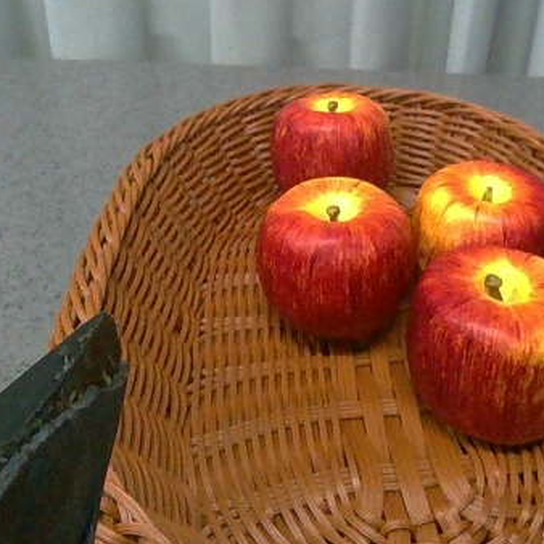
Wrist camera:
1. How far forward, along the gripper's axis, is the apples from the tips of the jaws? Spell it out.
thirteen centimetres
